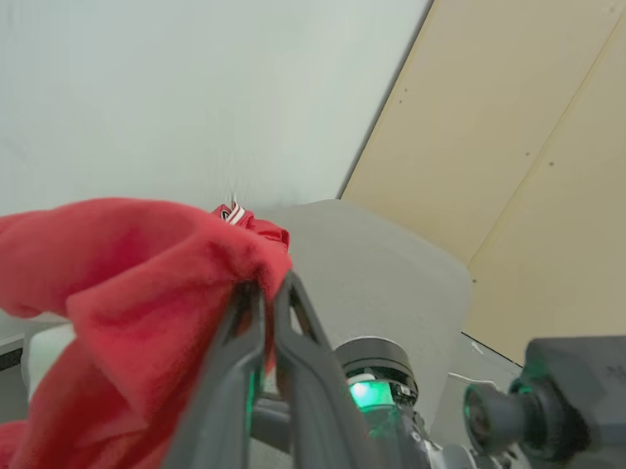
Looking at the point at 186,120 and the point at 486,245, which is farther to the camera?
the point at 486,245

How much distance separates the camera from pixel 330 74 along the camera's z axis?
120.7cm

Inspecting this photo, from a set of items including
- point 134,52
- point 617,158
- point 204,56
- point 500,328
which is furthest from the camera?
point 500,328

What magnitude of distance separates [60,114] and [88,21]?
13.4 centimetres

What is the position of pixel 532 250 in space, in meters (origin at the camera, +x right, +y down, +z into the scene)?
(0.687, 0.052, 1.373)

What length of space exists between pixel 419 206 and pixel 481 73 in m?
0.44

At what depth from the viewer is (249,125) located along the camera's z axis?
0.97 metres

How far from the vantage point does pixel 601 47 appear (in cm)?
127.6

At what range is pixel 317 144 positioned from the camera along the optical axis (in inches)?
53.71

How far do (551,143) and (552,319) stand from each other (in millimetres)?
617

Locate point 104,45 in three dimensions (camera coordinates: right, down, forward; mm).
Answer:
(-303, -278, 561)

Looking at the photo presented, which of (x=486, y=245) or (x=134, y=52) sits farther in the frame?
(x=486, y=245)

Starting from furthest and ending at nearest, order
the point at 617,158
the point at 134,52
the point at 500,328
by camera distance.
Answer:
the point at 500,328 > the point at 617,158 > the point at 134,52

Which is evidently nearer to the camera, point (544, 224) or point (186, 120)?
point (186, 120)

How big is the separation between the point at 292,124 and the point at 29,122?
73.5cm

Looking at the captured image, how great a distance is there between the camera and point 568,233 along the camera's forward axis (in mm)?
1374

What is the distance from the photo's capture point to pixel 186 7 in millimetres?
657

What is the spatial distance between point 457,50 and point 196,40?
0.93 m

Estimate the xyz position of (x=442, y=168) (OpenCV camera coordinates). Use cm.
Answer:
(41.6, -21.4, 139.4)

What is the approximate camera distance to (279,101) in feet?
3.40

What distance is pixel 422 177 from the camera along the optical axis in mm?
1405

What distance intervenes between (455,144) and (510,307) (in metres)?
0.65

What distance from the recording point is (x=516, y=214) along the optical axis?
135.8cm
